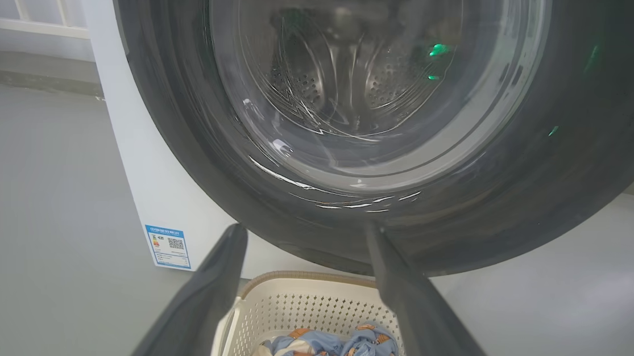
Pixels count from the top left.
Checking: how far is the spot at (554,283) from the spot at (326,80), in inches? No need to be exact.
32
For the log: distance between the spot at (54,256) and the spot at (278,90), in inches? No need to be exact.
23
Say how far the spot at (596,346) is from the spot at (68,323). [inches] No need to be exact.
41
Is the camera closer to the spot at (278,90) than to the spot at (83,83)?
Yes.
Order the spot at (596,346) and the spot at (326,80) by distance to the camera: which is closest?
spot at (326,80)
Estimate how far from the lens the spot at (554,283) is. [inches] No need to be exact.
28
